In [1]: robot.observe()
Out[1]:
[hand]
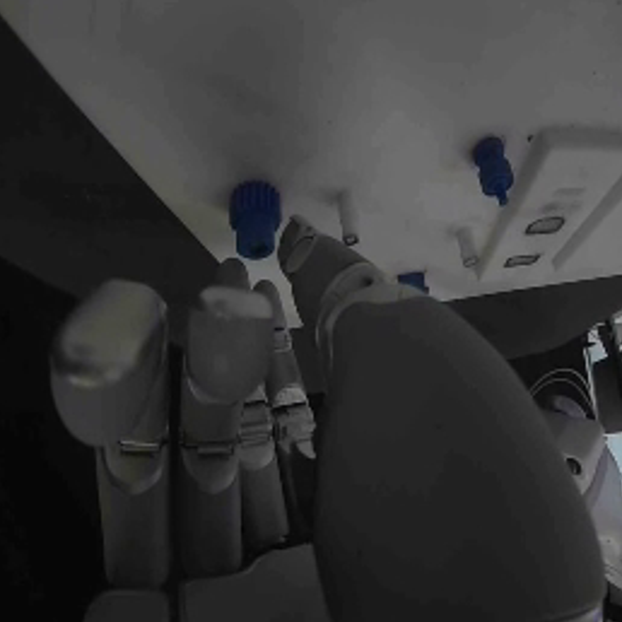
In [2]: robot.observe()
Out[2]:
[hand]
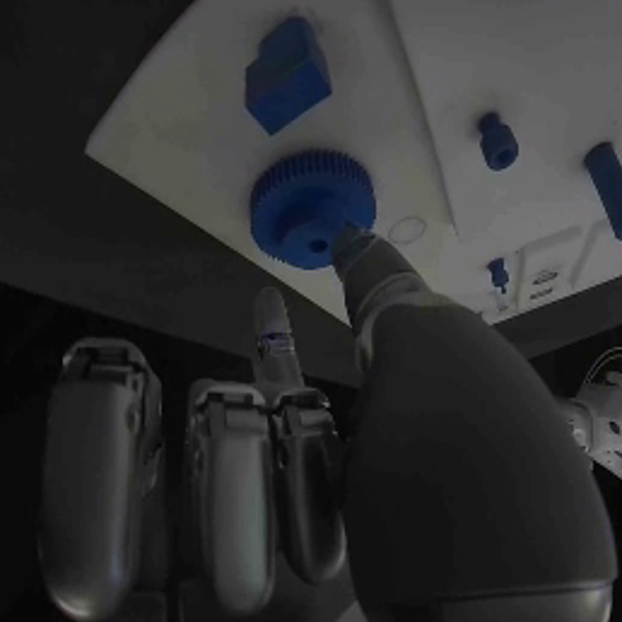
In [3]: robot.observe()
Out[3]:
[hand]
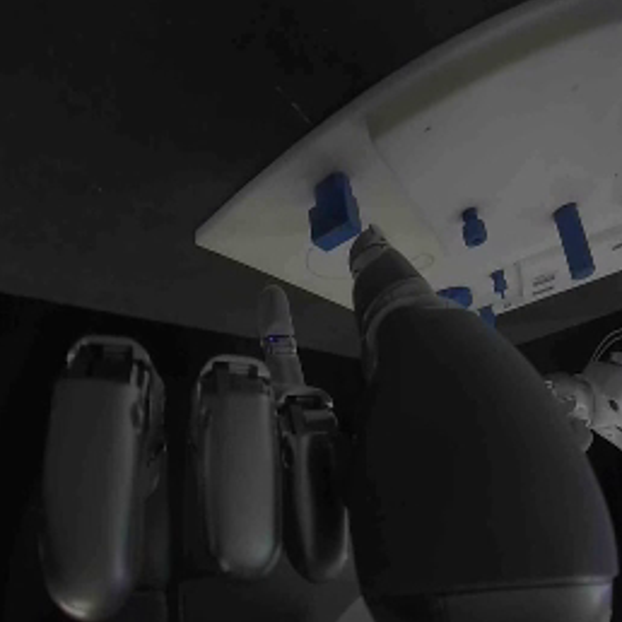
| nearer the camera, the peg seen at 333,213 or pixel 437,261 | peg seen at 333,213 |
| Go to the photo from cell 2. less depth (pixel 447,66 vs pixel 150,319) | pixel 447,66 |
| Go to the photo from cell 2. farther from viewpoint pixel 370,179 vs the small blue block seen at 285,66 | pixel 370,179 |
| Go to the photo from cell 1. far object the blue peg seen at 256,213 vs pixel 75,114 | blue peg seen at 256,213 |
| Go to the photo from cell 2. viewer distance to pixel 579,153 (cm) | 11.6 |
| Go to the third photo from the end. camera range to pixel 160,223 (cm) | 14.8 |
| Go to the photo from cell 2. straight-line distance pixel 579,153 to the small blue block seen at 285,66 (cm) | 14.0 |
